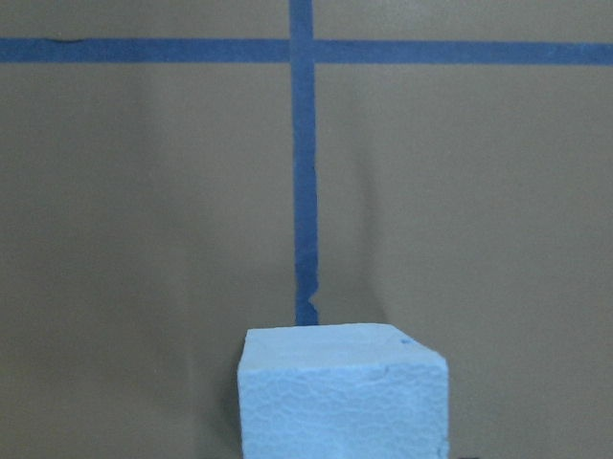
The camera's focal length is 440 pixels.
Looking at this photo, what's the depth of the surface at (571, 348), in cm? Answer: Around 19.6 cm
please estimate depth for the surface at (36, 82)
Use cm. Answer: Around 17.8 cm
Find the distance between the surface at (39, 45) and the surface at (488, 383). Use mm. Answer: Around 234 mm
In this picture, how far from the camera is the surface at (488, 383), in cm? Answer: Around 19.3 cm
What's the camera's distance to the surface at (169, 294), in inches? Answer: Around 7.2 in
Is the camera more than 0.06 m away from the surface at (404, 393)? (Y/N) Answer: Y
